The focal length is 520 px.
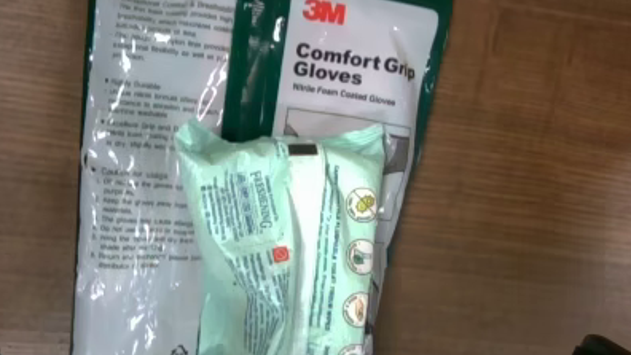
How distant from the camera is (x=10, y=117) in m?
0.20

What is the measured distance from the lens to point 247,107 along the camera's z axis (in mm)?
198

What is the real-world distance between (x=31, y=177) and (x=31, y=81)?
0.124ft

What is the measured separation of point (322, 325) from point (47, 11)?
0.524 ft

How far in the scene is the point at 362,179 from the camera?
0.628ft

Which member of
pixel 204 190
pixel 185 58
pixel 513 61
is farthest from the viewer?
pixel 513 61

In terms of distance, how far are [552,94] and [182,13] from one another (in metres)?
0.16

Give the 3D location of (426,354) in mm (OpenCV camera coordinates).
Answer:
(51, 82, 238)

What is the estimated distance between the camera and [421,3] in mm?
208

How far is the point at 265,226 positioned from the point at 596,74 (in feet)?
0.55

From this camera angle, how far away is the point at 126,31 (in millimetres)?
187

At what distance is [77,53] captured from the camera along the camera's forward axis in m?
0.20

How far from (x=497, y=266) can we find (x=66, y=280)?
7.45 inches

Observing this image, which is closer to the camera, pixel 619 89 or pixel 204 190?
pixel 204 190

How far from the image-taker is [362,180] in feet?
0.63

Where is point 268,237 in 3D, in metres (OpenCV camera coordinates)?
(-0.016, 0.021, 0.176)

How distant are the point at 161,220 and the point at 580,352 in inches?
5.84

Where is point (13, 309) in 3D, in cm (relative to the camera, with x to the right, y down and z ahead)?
(-12.5, 5.5, 20.9)

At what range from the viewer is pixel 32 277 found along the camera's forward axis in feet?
0.68

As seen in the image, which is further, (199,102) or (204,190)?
(199,102)

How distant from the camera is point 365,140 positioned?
20.1cm

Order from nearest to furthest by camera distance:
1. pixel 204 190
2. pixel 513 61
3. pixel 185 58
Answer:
pixel 204 190
pixel 185 58
pixel 513 61
